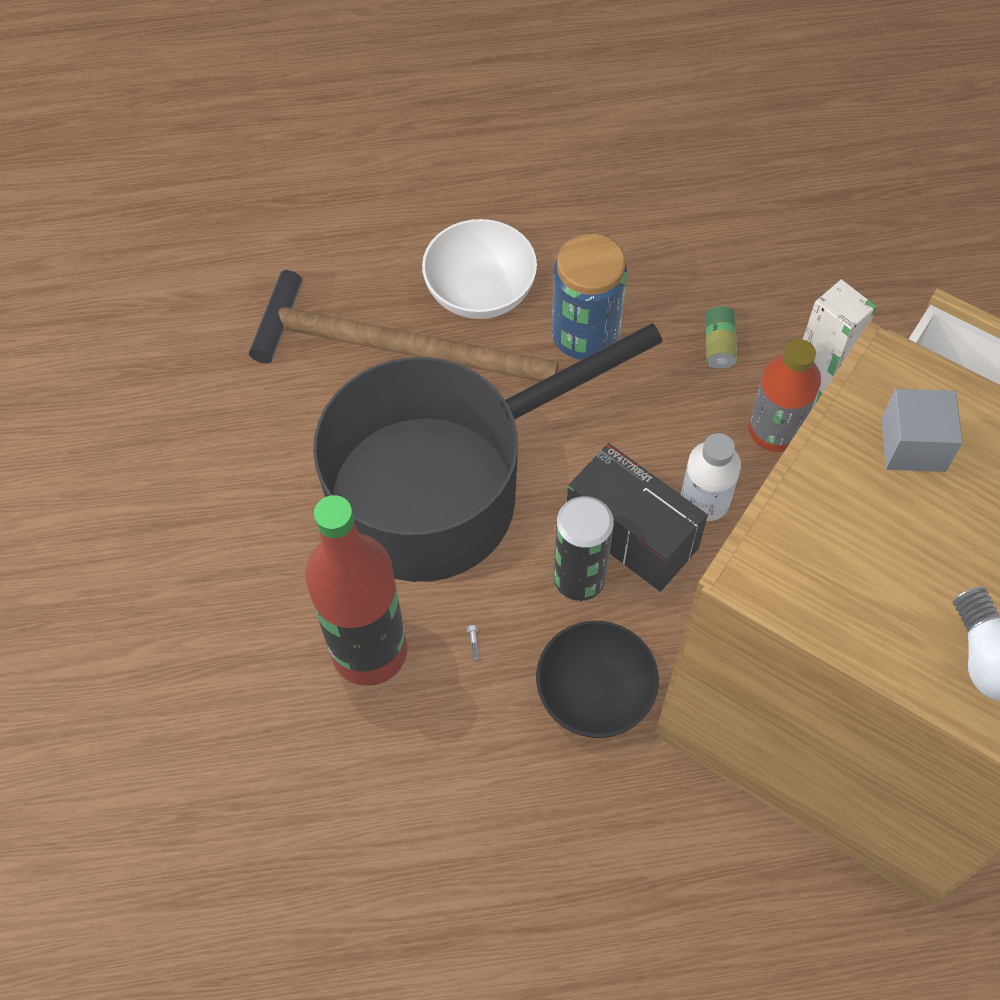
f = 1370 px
> Does point x=820, y=138 or the can at x=582, y=548 sit farther from the camera?
point x=820, y=138
> Checking: how far is point x=960, y=22 from my camera right now? I need it in metres. Leave out the unit.
1.74
> Need the closer of the bulb at x=981, y=639 and the bottle at x=712, y=475 to the camera.
bulb
> Any idea how far the bulb at x=981, y=639 is from the bottle at x=712, y=475? I need it in metres. Leave out the unit.
0.44
> What's the camera depth reading for point x=406, y=442? I need it in metres. Leave out the unit.
1.46
> Is point x=370, y=619 nearer to the point the photo was taken from than point x=483, y=502? True or false?
true
> distance from camera to point x=663, y=723? I need it in metres. Leave out the unit.
1.27
> Say the depth of point x=180, y=454. I need it in metres. Leave out the unit.
1.46
